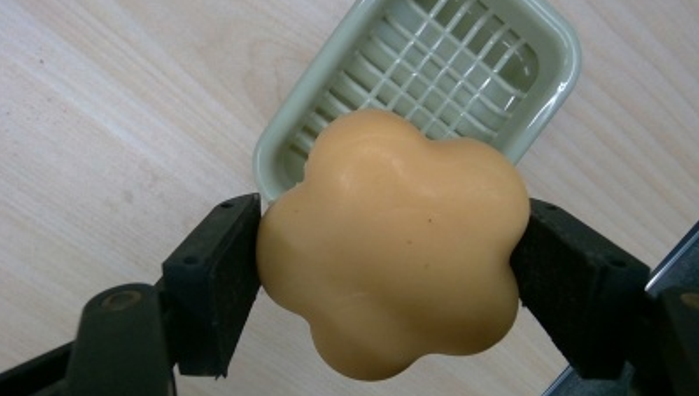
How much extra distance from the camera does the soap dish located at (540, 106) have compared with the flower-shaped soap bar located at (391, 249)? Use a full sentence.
Depth-wise, the soap dish located at (540, 106) exceeds the flower-shaped soap bar located at (391, 249) by 8.0 cm.
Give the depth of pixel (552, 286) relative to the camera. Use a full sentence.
The scene depth at pixel (552, 286) is 7.5 cm.
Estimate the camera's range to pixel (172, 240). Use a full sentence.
Measured from the camera, pixel (172, 240) is 17.7 cm away.
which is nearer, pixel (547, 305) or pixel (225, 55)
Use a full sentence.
In this photo, of pixel (547, 305) and pixel (225, 55), the one closer to the camera is pixel (547, 305).
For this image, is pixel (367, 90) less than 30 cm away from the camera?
yep
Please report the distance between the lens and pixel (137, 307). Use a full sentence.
Seen from the camera, pixel (137, 307) lies at a depth of 6.2 cm.
